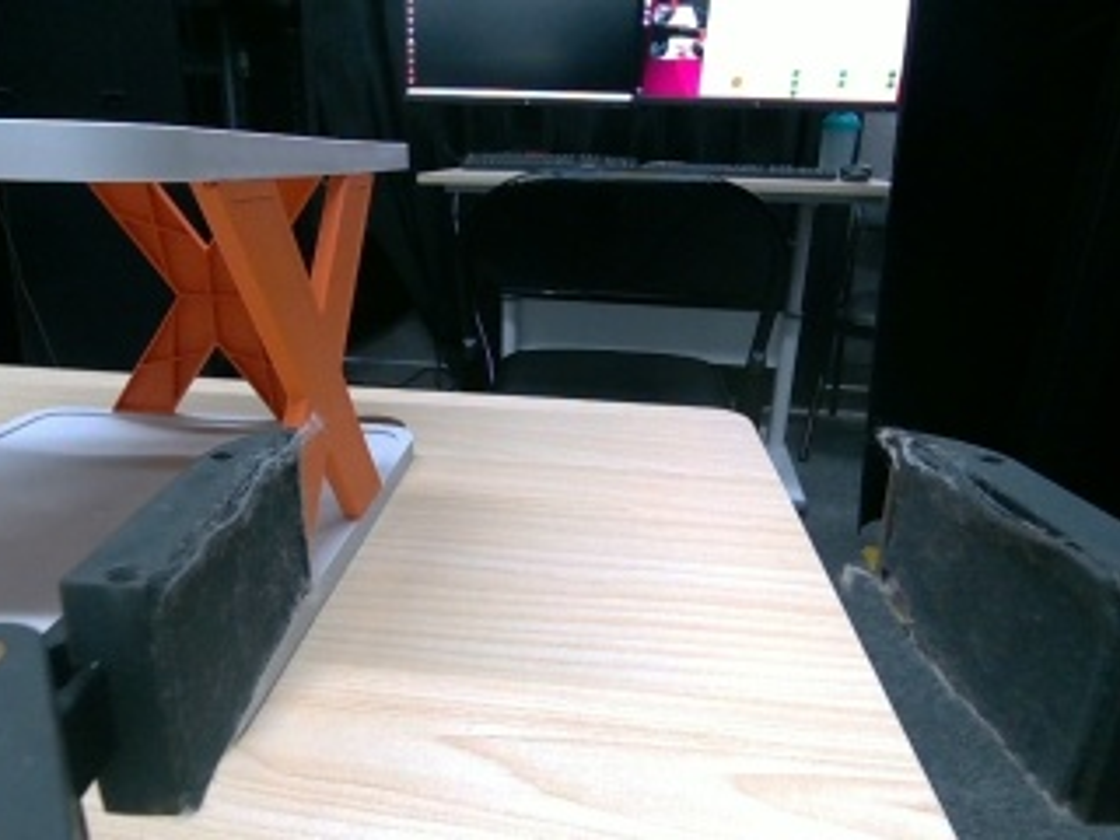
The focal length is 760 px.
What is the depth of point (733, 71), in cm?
178.9
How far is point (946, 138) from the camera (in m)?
1.193
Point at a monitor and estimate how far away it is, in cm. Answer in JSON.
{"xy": [495, 50], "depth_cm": 190.3}
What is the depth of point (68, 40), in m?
1.476
